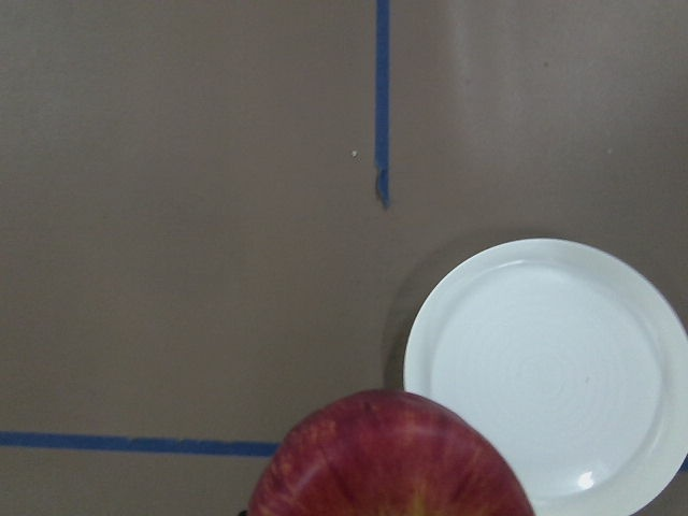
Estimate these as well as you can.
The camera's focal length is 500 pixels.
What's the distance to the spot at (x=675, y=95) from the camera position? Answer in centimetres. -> The camera is 36.2 centimetres from the spot at (x=675, y=95).
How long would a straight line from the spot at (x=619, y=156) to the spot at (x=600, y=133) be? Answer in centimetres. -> That's roughly 2.1 centimetres.
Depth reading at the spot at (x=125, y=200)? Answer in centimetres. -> Its depth is about 36.0 centimetres.
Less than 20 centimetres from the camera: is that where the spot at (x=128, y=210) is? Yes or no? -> no
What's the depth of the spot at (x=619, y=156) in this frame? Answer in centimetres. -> I'd estimate 35.6 centimetres.
